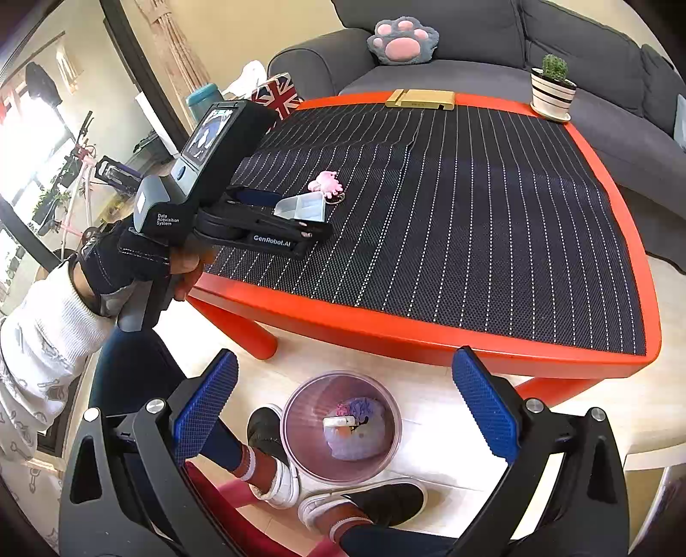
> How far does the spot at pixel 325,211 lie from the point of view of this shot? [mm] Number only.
270
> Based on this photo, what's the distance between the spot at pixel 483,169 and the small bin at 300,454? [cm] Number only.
52.6
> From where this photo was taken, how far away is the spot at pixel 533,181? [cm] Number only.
23.6
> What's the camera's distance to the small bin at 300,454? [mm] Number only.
395
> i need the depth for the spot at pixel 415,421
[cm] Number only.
53.7
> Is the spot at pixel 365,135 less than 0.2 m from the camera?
no
